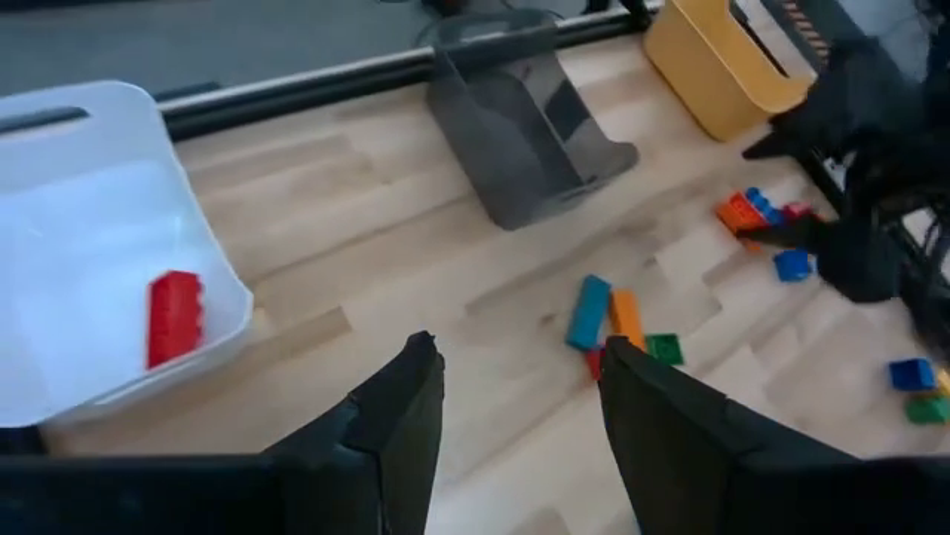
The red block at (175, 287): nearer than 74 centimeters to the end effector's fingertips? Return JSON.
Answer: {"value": true}
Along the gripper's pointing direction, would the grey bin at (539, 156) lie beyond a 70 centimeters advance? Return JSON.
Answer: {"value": false}
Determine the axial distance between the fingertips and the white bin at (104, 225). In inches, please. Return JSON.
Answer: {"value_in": 9.8}
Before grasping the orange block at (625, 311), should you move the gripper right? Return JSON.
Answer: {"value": true}
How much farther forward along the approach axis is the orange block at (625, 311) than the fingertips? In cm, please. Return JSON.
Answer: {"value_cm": 32.8}
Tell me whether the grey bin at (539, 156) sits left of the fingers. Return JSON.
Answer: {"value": false}
